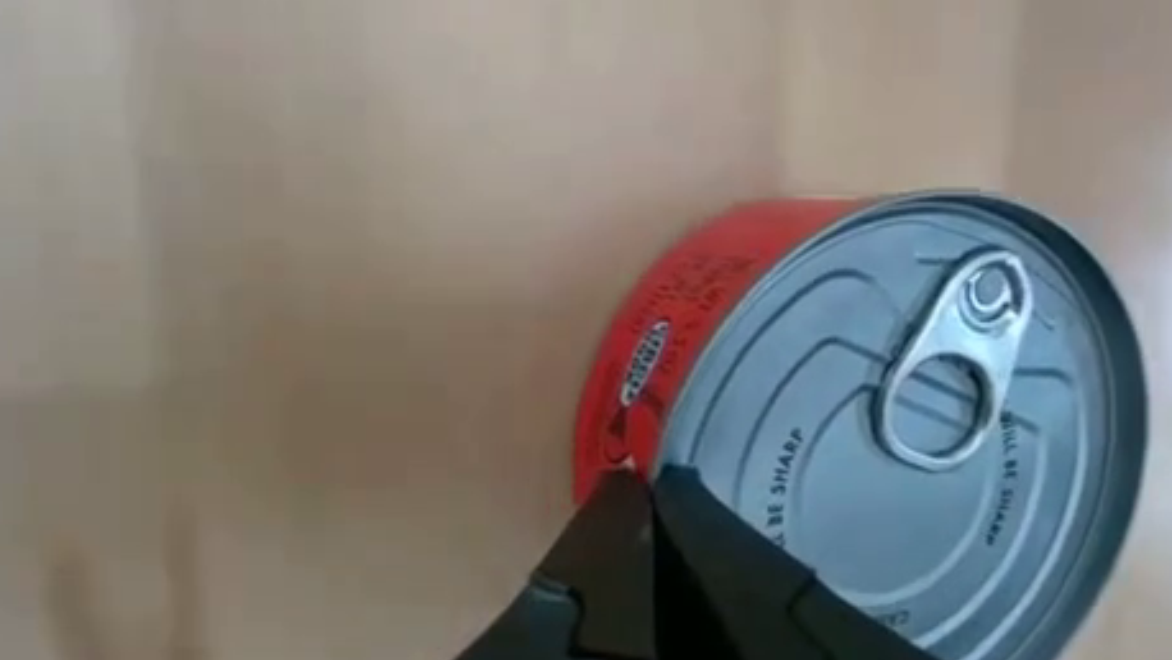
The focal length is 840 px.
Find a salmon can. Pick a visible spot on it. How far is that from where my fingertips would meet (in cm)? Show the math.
Where the fingertips would meet: pixel (644, 514), depth ≈ 10.9 cm
Salmon can: pixel (868, 349), depth ≈ 11.8 cm
Forward = object depth - fingertip depth = 11.8 - 10.9 = 0.9 cm
Right of the fingertips ≈ 3.3 cm
Down from the fingertips ≈ -2.2 cm
Straight-line distance = √(forward² + right² + down²) = √(0.9² + 3.3² + (-2.2)²) = 4.1 cm
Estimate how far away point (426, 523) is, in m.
0.13
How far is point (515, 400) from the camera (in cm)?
12.9
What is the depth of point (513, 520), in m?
0.13
